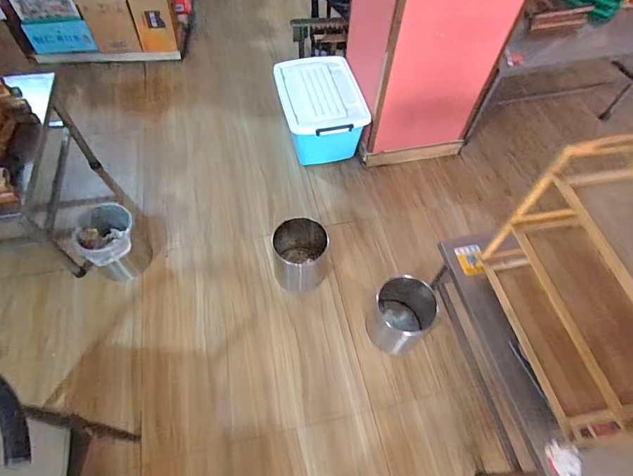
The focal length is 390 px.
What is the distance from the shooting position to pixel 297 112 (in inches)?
63.94

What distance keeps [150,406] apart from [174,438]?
0.14 metres

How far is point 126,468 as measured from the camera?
1.21 meters

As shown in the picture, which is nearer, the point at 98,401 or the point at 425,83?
the point at 98,401

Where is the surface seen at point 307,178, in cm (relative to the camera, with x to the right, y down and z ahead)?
(-4.4, -27.7, 181.5)

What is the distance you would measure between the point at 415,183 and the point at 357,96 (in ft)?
1.56

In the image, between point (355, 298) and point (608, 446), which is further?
point (355, 298)

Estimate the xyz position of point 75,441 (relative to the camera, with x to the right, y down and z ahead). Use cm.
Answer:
(-56.1, 47.3, 90.6)

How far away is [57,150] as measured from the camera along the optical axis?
1.50 metres

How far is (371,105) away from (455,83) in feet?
1.24

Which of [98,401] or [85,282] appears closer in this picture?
[98,401]

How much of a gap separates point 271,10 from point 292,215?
1414 mm

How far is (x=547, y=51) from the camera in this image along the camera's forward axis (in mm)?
1982

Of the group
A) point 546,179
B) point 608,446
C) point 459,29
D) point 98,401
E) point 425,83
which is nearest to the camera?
point 546,179

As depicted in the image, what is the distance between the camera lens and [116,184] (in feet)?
5.59

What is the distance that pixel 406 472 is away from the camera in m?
1.24

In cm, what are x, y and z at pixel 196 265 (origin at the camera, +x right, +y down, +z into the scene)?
(-48.6, 11.0, 157.6)

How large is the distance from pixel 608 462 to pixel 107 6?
101.60 inches

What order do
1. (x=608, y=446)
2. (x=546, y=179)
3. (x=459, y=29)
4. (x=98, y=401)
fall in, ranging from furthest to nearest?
1. (x=459, y=29)
2. (x=98, y=401)
3. (x=608, y=446)
4. (x=546, y=179)

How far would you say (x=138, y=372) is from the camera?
1371 mm

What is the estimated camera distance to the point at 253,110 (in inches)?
78.93

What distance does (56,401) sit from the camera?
1.27m

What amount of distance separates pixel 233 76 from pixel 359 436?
185.0cm
